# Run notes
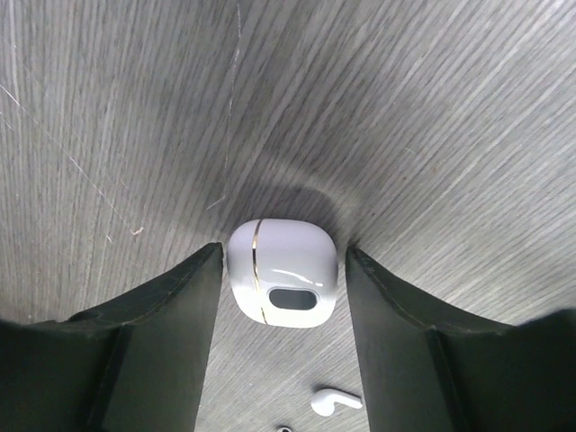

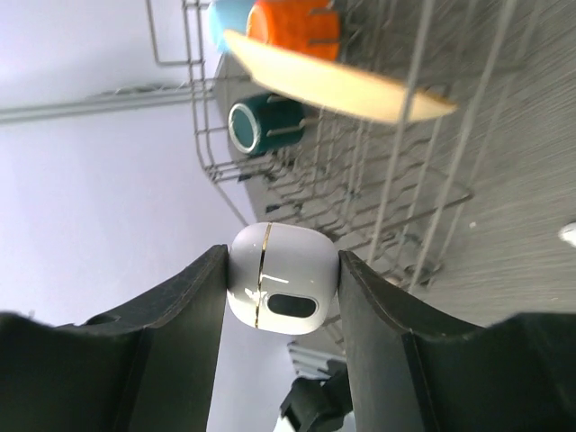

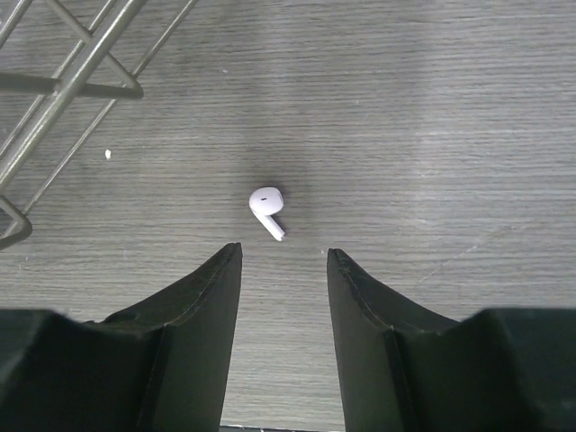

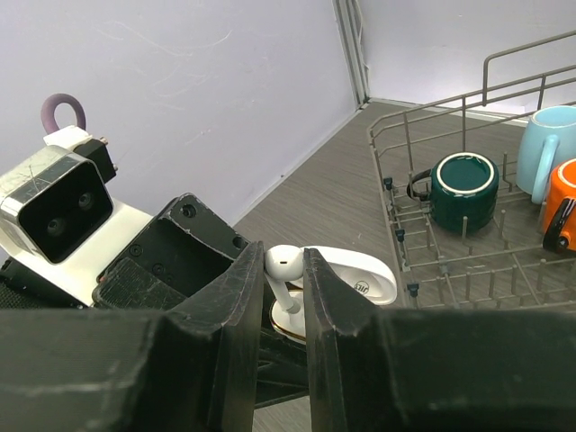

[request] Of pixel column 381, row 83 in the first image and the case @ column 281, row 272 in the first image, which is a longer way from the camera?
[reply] case @ column 281, row 272 in the first image
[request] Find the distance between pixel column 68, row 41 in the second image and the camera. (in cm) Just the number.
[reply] 67.5
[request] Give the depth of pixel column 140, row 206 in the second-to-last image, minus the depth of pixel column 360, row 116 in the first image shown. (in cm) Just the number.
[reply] 9.2
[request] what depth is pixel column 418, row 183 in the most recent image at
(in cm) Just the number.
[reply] 55.5
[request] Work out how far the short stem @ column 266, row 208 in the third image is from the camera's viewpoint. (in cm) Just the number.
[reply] 18.7
